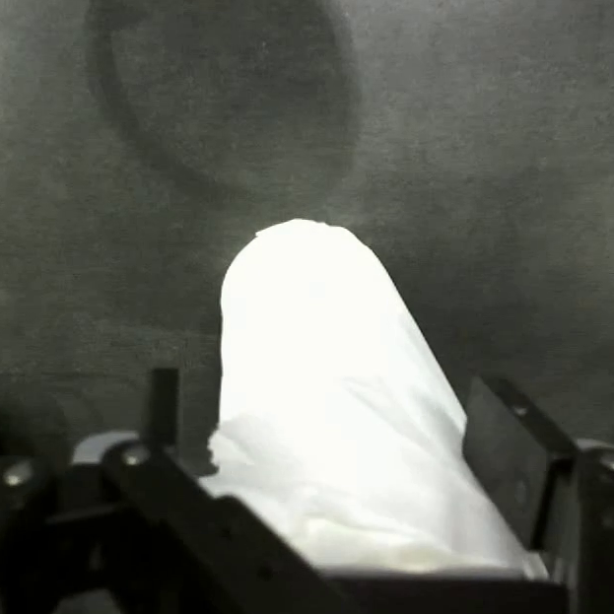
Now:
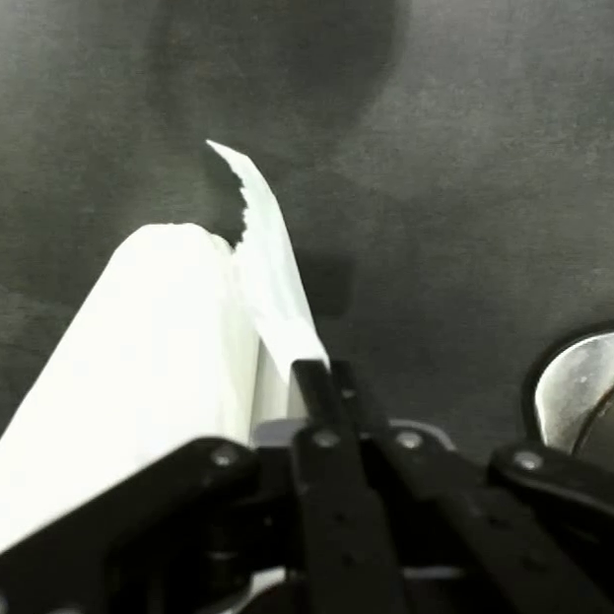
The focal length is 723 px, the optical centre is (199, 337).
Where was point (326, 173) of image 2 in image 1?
[421, 165]
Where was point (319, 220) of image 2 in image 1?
[415, 212]
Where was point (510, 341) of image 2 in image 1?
[611, 317]
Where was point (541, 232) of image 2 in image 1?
out of view
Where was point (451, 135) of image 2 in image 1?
[547, 114]
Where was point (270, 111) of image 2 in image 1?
[363, 107]
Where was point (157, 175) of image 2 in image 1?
[248, 183]
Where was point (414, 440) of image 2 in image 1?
on the gripper
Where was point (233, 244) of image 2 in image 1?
hidden
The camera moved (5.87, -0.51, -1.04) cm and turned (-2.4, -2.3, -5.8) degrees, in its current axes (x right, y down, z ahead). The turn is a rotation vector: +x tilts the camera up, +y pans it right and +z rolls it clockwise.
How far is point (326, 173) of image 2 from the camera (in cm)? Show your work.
Same point in image 1: (421, 165)
Lens distortion: small
Corrected for the turn = (421, 165) rotated by (2.4, 2.3, 5.8) degrees = (474, 156)
Shift in x = 474 - 326 = 148 px
Pixels from centre = 474 - 199 = 275 px
Depth = (focal length · move right - pixels from centre · move ahead) / shift = (723 · 5.87 - 275 · (-1.04)) / 148 = (4244.01 - (-286)) / 148 = 4530.01 / 148 = 30.6 cm
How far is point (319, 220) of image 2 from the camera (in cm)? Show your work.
Same point in image 1: (415, 212)
Lens distortion: small
Corrected for the turn = (415, 212) rotated by (2.4, 2.3, 5.8) degrees = (462, 203)
Shift in x = 462 - 319 = 143 px
Pixels from centre = 462 - 199 = 263 px
Depth = (focal length · move right - pixels from centre · move ahead) / shift = (723 · 5.87 - 263 · (-1.04)) / 143 = (4244.01 - (-273.52)) / 143 = 4517.53 / 143 = 31.6 cm
